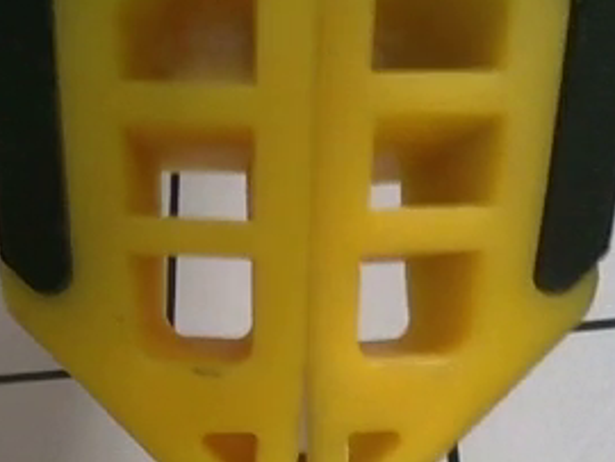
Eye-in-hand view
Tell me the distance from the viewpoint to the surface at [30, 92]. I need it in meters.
It's roughly 0.07 meters from the lens.

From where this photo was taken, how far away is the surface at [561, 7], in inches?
Depth: 3 inches.

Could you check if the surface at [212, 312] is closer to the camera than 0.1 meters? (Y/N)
N.

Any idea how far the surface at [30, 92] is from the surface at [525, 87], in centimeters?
Approximately 4 centimeters.

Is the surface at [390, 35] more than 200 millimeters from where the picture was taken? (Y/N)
N.

